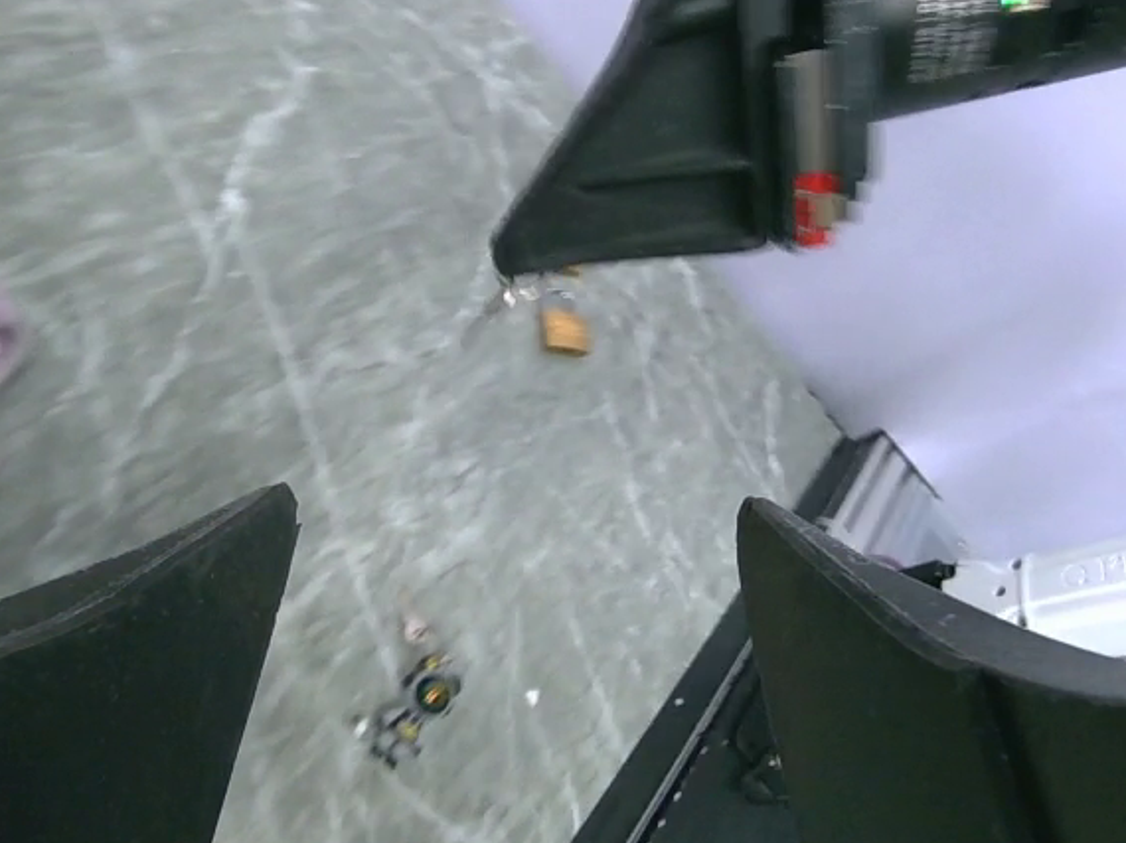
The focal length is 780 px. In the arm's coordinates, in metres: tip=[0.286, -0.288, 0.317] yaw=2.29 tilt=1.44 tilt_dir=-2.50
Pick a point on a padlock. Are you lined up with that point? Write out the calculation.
Padlock: pixel (562, 326)
Where the gripper would land, going straight down: (219, 722)
Offset right in the picture ≈ 0.182 m
Offset up in the picture ≈ 0.300 m
Picture right, in the arm's axes = (cos(yaw), sin(yaw)) = (cos(2.29), sin(2.29)) = (-0.659, 0.752)
Picture up, in the arm's axes = (-sin(yaw), cos(yaw)) = (-0.752, -0.659)
Move = offset right × picture right + offset up × picture up = 0.182 × (-0.659, 0.752) + 0.300 × (-0.752, -0.659) = (-0.346, -0.061) m
New position = tip + move = (0.286, -0.288) + (-0.346, -0.061) = (-0.060, -0.349) m
Length of the move = √((-0.346)² + (-0.061)²) = 0.351 m
Lined up (within 0.02 m)? 0.351 ≥ 0.02, so no
